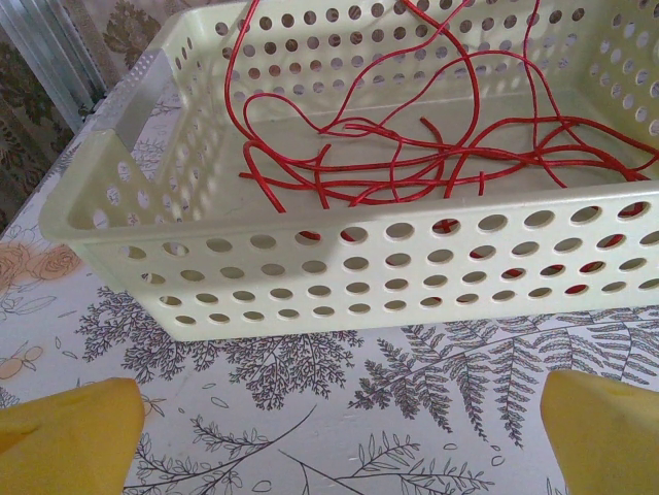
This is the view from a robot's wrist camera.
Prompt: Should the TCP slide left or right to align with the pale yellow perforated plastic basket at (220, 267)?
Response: left

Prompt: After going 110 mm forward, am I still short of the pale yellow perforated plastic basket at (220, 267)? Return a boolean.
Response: false

